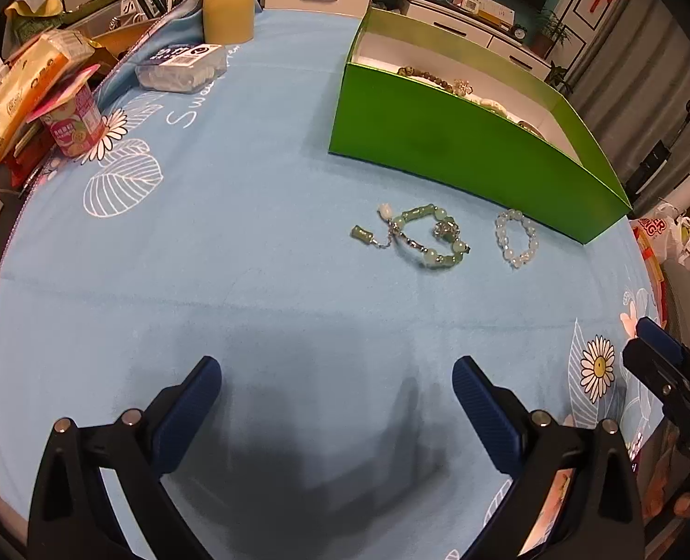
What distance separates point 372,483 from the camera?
0.114 meters

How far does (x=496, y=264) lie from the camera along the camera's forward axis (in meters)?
0.180

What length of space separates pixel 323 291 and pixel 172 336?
8.3cm

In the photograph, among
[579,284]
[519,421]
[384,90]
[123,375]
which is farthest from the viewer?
[579,284]

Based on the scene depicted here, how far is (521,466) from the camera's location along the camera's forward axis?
54mm

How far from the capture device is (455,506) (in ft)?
0.370

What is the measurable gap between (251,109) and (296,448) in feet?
0.784

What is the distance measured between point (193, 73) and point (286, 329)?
0.242 metres

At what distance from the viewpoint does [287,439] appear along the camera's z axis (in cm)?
11.6

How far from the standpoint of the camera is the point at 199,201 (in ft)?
0.505

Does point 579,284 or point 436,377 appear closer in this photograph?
point 436,377

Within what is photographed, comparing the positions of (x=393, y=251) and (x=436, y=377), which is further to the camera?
(x=393, y=251)

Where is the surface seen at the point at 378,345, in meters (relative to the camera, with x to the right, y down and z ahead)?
(0.017, 0.034, 0.142)

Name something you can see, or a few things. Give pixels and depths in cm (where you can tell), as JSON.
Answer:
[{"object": "clear bead bracelet", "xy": [515, 238]}, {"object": "green bead bracelet", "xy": [421, 235]}, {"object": "wipes pack", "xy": [180, 66], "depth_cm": 16.9}]

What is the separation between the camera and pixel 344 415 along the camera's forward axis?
0.412 feet

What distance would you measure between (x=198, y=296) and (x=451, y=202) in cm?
17.7

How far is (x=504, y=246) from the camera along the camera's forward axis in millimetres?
185

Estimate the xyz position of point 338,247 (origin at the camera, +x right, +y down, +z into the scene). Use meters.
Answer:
(-0.004, -0.018, 0.159)
